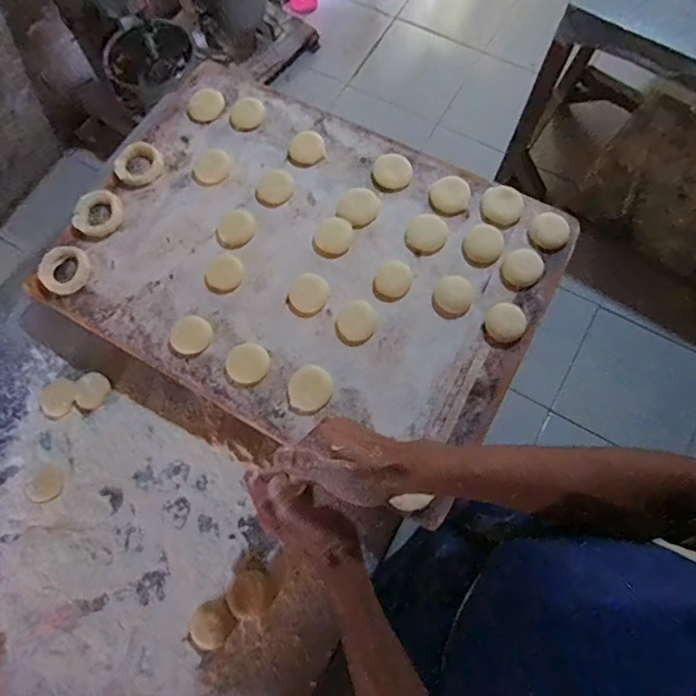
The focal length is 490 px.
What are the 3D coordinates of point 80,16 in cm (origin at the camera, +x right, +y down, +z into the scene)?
(-77.9, -96.5, 142.3)

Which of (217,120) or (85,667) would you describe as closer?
(85,667)

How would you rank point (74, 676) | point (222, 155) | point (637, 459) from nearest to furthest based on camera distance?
point (637, 459) → point (74, 676) → point (222, 155)

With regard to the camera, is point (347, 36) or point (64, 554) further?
point (347, 36)

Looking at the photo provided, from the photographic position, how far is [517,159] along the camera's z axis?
1488mm

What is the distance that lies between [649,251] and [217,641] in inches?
66.06

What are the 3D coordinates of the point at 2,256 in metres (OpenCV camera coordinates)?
(-1.206, -0.320, 1.706)

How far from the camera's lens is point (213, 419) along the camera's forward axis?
0.614m

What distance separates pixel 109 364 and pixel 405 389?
15.29 inches

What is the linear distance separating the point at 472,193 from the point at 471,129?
134.0 cm

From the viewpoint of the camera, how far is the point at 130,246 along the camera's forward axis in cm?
63.5

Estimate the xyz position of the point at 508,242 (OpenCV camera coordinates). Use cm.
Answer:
(19.7, -12.9, 60.0)

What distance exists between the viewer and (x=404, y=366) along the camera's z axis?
574 mm

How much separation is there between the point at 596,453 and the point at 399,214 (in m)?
0.366

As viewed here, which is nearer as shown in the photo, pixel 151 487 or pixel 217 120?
pixel 151 487

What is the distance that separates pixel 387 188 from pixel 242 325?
0.845 feet

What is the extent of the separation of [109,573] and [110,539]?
0.037 meters

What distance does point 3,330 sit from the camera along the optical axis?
25.69 inches

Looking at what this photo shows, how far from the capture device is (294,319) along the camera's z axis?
1.949 feet

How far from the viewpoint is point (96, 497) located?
58.6 centimetres

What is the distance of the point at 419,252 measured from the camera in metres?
0.611

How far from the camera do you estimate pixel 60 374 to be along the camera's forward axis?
64.0cm

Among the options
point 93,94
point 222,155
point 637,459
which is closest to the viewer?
point 637,459
